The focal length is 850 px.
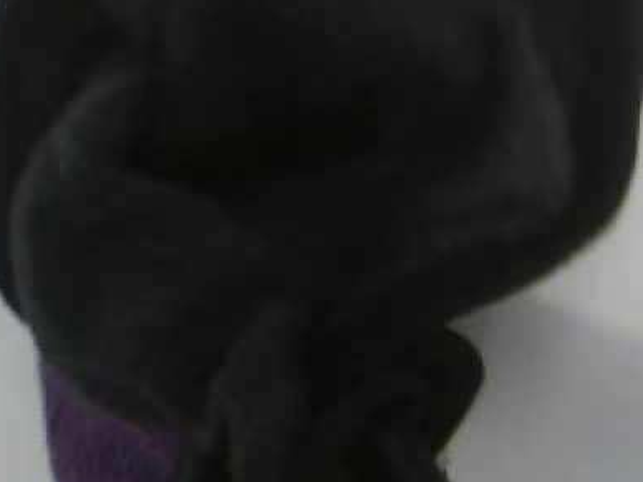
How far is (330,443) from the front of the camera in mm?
107

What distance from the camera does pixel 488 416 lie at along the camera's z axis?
141mm

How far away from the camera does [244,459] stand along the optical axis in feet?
0.336

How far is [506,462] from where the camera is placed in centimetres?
14.0

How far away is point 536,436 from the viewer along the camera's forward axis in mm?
139

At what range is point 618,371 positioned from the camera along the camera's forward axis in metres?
0.137
